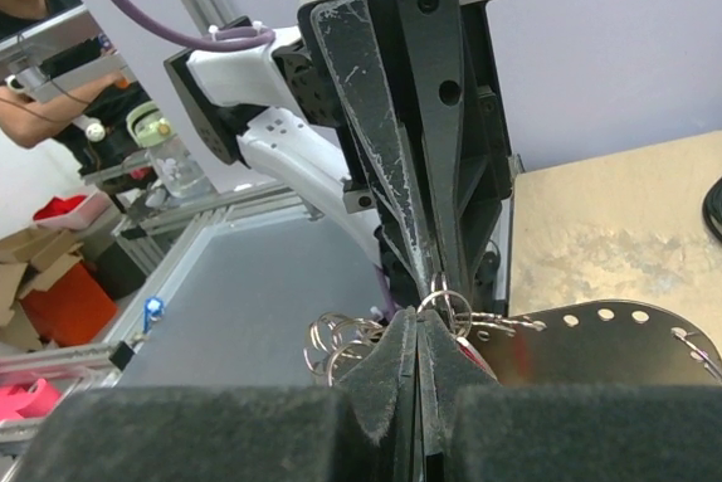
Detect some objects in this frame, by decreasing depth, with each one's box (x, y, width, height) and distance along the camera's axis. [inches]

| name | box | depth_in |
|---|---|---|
| red and white container | [34, 191, 77, 41] | 94.9 |
| orange box | [20, 262, 97, 84] | 89.4 |
| clear plastic bottle | [127, 103, 87, 97] | 44.8 |

